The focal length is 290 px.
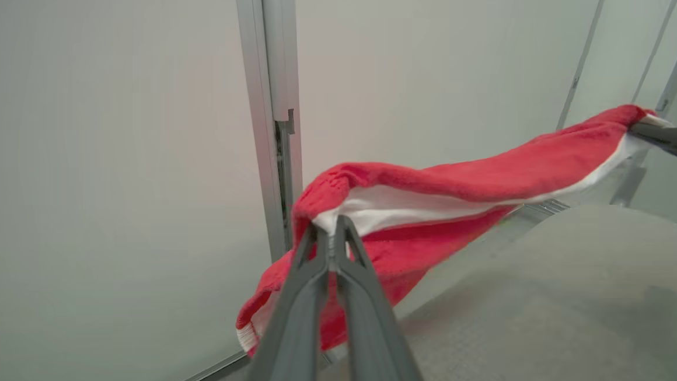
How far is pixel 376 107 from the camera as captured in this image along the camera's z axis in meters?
0.458

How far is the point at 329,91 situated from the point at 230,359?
1.592 ft

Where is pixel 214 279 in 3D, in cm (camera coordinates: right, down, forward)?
(-18.1, 13.0, 42.2)

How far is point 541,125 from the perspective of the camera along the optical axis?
0.841 meters

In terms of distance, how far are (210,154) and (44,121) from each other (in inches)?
5.84

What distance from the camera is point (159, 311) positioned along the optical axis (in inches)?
15.32

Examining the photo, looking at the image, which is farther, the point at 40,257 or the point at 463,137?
the point at 463,137

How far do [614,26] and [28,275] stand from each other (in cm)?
139.2

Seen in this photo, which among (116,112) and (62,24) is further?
(116,112)

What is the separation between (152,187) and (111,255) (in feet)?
0.304

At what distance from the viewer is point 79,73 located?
24.0cm

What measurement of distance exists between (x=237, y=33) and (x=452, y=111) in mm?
428

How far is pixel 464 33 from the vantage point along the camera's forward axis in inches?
19.59

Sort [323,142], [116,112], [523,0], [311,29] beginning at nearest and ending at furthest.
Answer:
[116,112]
[311,29]
[323,142]
[523,0]

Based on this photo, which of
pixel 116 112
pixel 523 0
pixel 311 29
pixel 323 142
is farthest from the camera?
pixel 523 0

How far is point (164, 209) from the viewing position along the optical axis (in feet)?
1.102

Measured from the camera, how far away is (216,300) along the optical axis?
1.448ft

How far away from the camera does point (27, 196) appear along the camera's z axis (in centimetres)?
25.4

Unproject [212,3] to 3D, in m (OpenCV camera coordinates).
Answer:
(-0.125, -0.186, 0.275)

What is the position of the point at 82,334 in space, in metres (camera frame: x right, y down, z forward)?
(-0.314, 0.177, 0.340)

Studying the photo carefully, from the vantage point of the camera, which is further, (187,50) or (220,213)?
(220,213)

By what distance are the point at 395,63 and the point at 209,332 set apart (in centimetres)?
51.6

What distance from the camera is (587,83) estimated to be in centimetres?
90.0
